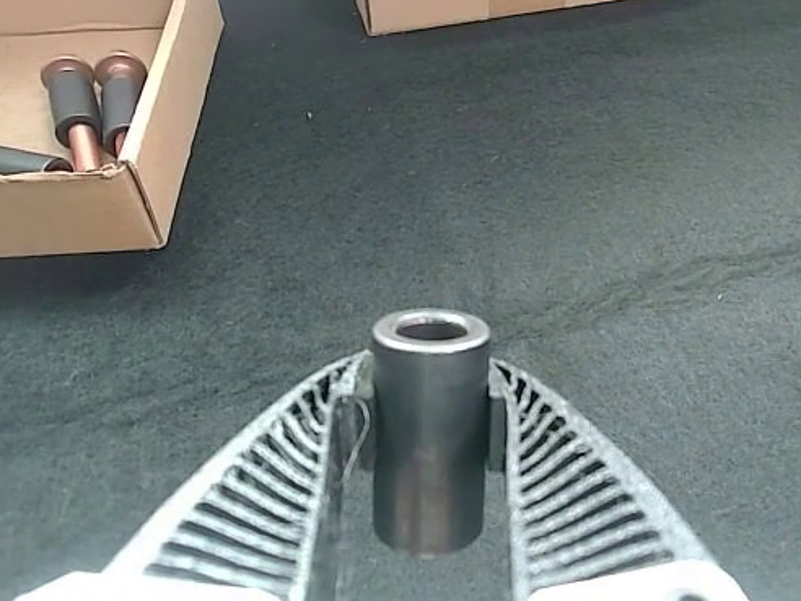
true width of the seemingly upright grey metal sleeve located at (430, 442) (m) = 0.018
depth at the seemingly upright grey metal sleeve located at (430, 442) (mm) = 117
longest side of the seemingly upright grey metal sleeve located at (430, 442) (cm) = 4.0
